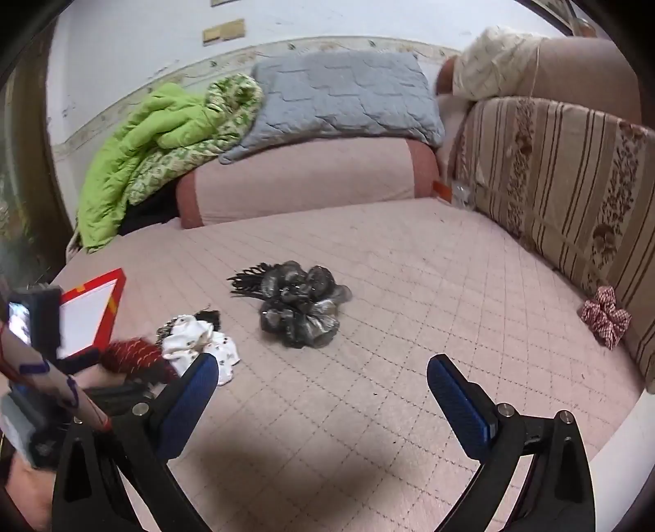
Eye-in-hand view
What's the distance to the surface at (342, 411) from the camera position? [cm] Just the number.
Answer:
20
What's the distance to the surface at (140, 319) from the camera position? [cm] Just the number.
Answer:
33
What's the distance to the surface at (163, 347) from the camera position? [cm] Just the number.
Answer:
21
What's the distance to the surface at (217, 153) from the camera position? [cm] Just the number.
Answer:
62
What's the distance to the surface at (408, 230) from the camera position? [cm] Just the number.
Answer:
48
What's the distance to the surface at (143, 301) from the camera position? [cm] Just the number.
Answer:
37
